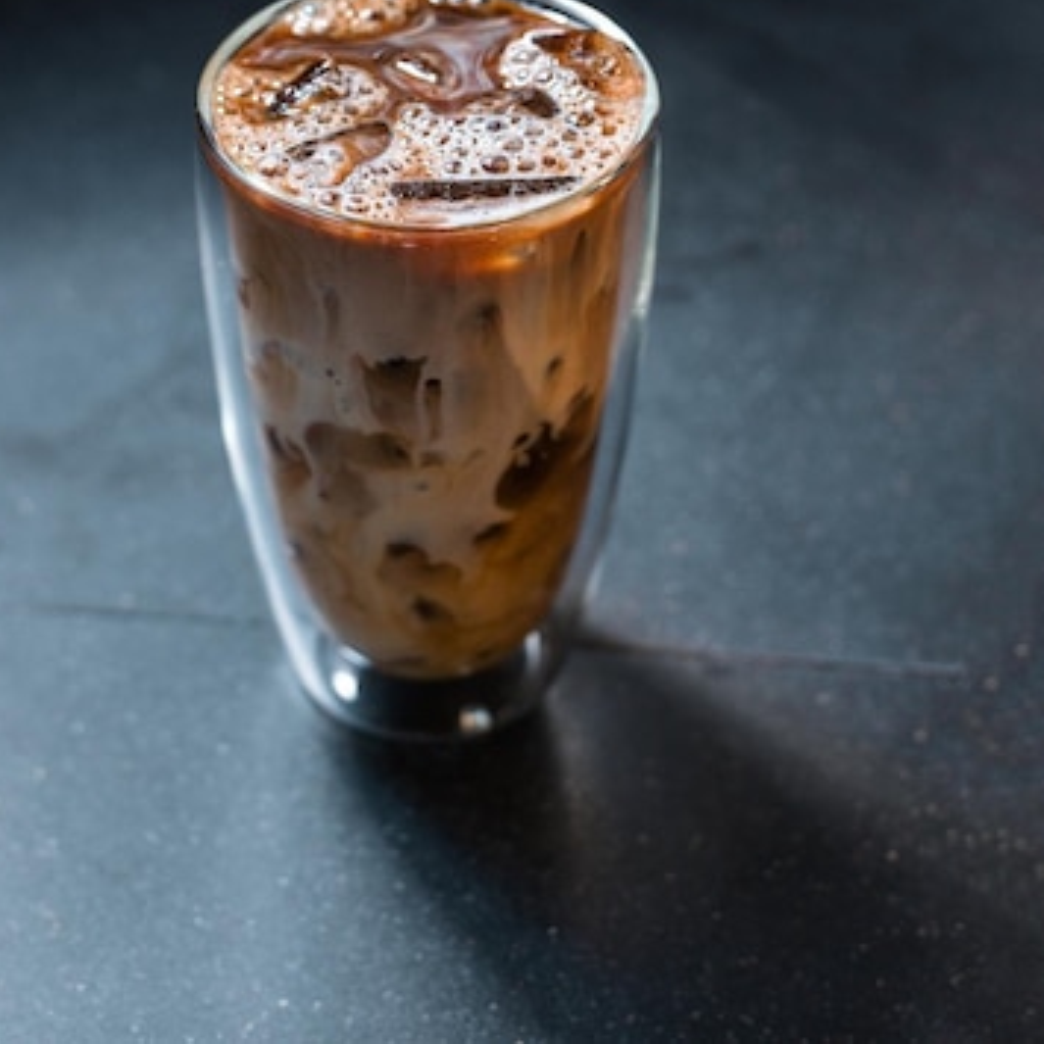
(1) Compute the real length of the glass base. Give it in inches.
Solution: 1.8 in
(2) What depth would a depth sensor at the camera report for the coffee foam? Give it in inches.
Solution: 24.0 in
